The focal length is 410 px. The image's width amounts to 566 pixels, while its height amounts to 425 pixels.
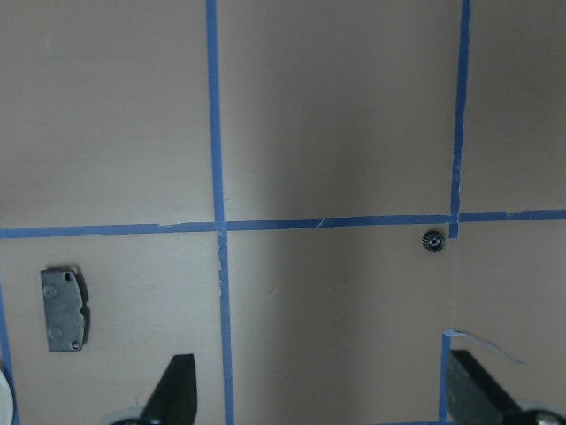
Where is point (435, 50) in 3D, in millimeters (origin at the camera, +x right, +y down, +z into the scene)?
(147, -160, 401)

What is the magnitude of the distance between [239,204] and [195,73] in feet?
0.441

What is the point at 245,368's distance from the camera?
45.4cm

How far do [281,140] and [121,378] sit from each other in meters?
0.314

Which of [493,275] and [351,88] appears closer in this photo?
[351,88]

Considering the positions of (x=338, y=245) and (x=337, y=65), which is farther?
(x=338, y=245)

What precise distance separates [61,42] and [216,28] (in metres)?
0.150

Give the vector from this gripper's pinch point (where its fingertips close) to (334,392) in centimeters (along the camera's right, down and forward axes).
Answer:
(4.3, 14.3, 30.0)

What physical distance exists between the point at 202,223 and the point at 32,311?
0.685 feet

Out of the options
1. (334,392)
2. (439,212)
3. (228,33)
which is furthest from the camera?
(334,392)

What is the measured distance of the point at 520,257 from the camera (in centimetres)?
43.7

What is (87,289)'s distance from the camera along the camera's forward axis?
0.435m

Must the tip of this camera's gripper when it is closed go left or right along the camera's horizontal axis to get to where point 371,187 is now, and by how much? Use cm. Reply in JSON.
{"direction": "right", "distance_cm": 7.7}

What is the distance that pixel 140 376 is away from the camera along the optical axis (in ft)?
1.488

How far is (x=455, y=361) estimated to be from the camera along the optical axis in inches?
5.35

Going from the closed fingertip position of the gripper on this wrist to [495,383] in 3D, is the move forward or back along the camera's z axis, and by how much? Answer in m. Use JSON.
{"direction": "back", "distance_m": 0.040}

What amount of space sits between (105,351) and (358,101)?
1.241ft

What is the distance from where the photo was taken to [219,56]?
39.8 cm

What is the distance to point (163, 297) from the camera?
0.439m

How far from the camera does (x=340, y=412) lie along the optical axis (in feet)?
1.524

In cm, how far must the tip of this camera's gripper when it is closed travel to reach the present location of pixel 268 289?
28.2

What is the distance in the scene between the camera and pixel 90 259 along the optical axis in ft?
1.411

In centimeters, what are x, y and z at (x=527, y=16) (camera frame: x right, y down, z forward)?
(23.5, -19.2, 39.7)

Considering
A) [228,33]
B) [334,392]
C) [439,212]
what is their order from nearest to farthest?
[228,33] → [439,212] → [334,392]

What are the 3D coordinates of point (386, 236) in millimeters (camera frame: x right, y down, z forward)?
(107, 24, 431)

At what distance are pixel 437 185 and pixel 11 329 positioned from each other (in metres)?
0.479
